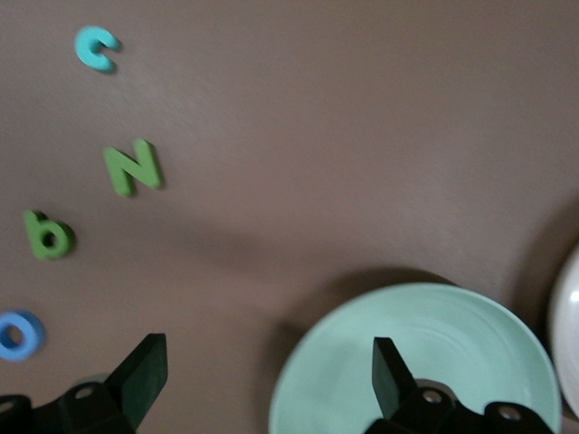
What would it take, sideways and vertically, for the arm to point at the green letter near 123,167?
left 10.0 centimeters, up 9.1 centimeters

How much left-right adjustment before the fingers are lined up with the green plate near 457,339?
right 12.9 centimeters

Given the gripper's current pointing direction, how far ahead of the fingertips is the green letter near 123,167?
approximately 7.1 centimeters

What's the along-axis gap between the gripper tips and the green plate?
approximately 8.4 centimeters

